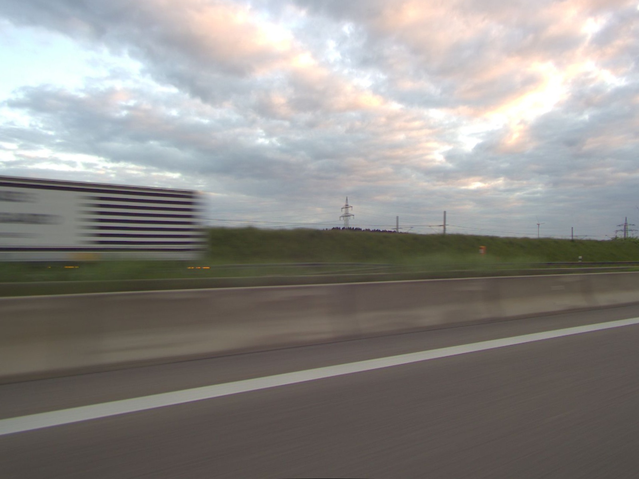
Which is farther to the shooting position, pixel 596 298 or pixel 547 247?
pixel 547 247

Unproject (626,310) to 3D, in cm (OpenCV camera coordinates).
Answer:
(732, 163, 921)

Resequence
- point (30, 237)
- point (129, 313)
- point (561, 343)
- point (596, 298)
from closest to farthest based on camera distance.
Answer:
point (129, 313), point (561, 343), point (596, 298), point (30, 237)

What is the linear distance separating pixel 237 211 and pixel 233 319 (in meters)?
12.8

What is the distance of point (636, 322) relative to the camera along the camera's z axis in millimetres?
7618

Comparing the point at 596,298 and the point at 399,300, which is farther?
the point at 596,298

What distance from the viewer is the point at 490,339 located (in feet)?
20.2

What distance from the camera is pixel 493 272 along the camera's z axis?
31.4 feet

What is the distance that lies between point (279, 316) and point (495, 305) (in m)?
4.60

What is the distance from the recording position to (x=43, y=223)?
14366 millimetres

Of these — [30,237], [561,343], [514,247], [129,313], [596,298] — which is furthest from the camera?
[514,247]

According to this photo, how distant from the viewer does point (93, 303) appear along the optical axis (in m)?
4.54

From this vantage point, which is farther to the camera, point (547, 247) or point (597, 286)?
point (547, 247)

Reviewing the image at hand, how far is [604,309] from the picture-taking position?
30.3ft

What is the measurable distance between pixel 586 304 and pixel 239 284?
8.22m

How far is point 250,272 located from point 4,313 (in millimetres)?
3049

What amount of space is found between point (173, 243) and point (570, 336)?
14.3m

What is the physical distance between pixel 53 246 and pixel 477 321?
1452cm

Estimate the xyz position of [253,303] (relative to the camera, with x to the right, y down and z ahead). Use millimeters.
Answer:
(-926, 858, 5501)

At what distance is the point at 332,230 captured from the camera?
3534cm

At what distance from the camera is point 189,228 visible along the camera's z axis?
54.9 ft

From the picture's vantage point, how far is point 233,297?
533cm

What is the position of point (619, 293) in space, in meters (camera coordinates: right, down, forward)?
(7.87, 1.38, 10.13)
